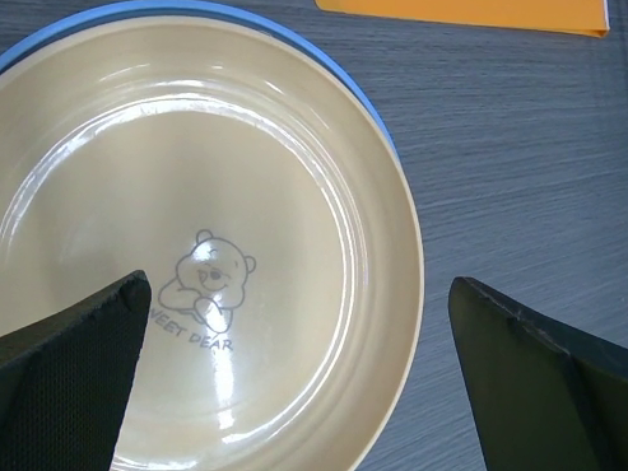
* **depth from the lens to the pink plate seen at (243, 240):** can't see any pink plate
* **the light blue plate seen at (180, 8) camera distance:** 18cm
